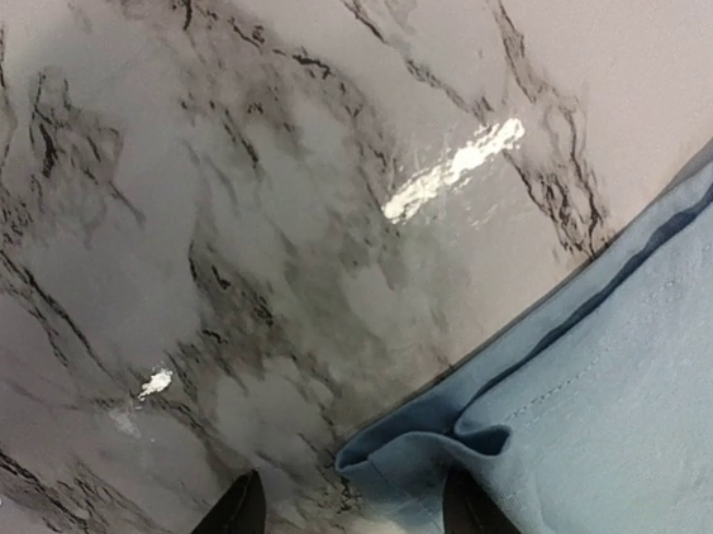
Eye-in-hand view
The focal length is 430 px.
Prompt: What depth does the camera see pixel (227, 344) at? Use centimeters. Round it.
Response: 8 centimeters

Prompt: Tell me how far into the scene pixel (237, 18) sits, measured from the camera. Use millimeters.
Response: 66 millimeters

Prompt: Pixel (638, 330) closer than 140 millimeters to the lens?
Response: yes

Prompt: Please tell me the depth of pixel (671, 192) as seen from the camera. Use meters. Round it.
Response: 0.09 meters

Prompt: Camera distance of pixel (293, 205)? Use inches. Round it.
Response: 3 inches

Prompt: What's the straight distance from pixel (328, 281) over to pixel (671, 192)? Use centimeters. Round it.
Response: 9 centimeters

